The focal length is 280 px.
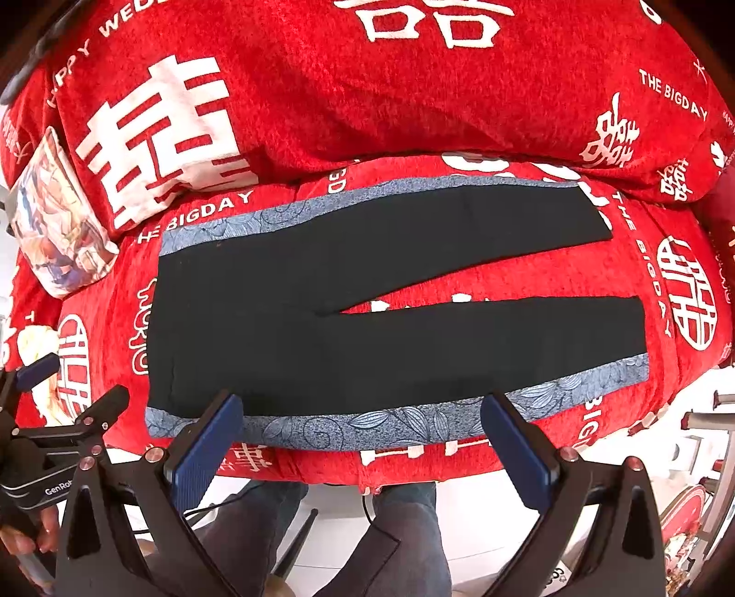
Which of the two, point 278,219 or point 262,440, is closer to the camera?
point 262,440

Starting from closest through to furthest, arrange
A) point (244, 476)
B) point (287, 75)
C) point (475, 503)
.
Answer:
point (287, 75)
point (244, 476)
point (475, 503)

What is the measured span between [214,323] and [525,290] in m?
0.44

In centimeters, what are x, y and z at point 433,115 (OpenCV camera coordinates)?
(10.9, -29.4, 33.8)

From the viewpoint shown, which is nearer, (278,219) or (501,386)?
(501,386)

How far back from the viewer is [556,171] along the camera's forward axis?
40.3 centimetres

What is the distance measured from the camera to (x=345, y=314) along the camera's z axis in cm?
35.0

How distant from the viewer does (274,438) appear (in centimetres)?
32.1

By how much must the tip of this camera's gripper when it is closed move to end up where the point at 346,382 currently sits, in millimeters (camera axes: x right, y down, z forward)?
(-19, 47, 200)

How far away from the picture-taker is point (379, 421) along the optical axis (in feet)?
1.04

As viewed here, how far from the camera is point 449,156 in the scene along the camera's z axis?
427 mm

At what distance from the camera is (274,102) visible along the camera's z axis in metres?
0.32

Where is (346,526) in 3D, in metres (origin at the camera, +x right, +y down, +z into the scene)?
(-0.045, 0.655, 0.678)

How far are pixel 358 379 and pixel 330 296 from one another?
0.11m

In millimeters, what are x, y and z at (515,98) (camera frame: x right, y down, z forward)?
(237, -327, 288)

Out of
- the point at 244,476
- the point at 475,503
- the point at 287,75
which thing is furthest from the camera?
the point at 475,503

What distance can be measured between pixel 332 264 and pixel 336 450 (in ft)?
0.80

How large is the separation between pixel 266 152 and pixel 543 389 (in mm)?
528

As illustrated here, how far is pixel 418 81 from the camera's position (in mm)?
289

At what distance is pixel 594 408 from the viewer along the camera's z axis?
297 mm

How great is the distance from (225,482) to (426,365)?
2.851 ft

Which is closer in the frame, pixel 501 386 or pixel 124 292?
pixel 501 386

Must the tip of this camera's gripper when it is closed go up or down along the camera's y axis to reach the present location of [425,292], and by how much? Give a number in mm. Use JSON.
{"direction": "up", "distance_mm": 62}

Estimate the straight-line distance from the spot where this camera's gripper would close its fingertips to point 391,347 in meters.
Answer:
0.21

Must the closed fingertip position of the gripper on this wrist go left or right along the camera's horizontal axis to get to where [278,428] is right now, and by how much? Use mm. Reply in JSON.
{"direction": "left", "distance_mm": 104}

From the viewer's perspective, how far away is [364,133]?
1.237 ft

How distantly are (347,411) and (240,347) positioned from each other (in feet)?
0.54
